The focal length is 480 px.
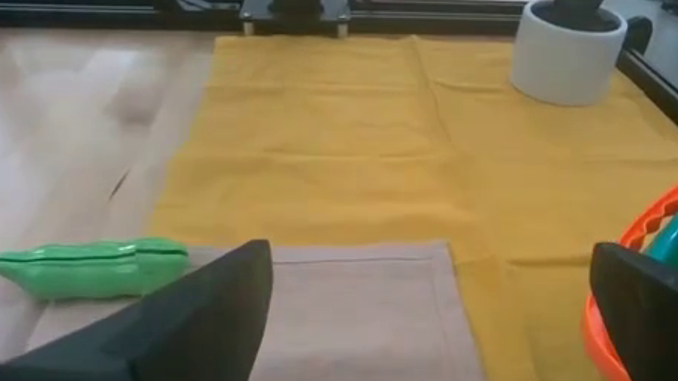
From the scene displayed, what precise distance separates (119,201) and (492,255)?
25.2 cm

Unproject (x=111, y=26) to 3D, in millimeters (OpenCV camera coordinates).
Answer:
(-259, -188, 574)

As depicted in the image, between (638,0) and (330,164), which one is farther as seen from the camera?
(638,0)

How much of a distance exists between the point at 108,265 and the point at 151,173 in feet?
0.386

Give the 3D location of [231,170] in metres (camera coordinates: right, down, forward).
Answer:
(-0.079, -0.015, 0.368)

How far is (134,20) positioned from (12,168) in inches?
10.63

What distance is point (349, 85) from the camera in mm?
475

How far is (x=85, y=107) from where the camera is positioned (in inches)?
17.31

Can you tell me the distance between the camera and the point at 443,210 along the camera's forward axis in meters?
0.334

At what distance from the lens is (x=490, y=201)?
0.342 meters

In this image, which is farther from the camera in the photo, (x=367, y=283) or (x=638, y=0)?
(x=638, y=0)

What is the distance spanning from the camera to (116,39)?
554 mm

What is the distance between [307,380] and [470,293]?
10.5 centimetres

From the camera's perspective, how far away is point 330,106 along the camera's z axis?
44.4 centimetres

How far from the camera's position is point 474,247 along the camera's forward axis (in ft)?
1.007

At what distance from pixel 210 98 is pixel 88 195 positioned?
0.147 metres

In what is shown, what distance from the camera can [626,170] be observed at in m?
0.372

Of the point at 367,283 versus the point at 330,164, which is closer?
the point at 367,283

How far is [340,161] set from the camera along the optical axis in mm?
378

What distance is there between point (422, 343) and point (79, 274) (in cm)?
18.3

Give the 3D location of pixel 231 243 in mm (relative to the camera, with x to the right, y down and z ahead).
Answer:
(-66, 33, 310)

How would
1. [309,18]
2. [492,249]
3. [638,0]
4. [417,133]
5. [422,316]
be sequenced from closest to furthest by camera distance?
[422,316]
[492,249]
[417,133]
[309,18]
[638,0]

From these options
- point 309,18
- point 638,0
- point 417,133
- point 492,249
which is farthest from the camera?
point 638,0
